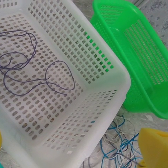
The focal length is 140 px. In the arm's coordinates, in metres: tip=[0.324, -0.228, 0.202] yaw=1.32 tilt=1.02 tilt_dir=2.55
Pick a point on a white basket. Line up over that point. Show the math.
White basket: at (101, 91)
Where the gripper would land: (19, 148)
Gap right in the picture ≈ 0.151 m
Gap up in the picture ≈ 0.120 m
Picture right, in the arm's axes = (cos(yaw), sin(yaw)) = (cos(1.32), sin(1.32)) = (0.248, 0.969)
Picture up, in the arm's axes = (-sin(yaw), cos(yaw)) = (-0.969, 0.248)
Move = gap right × picture right + gap up × picture up = 0.151 × (0.248, 0.969) + 0.120 × (-0.969, 0.248) = (-0.079, 0.176) m
New position = tip + move = (0.324, -0.228) + (-0.079, 0.176) = (0.245, -0.052) m
Length of the move = √((-0.079)² + 0.176²) = 0.193 m
Lined up before moving (within 0.02 m)? 0.193 ≥ 0.02, so no
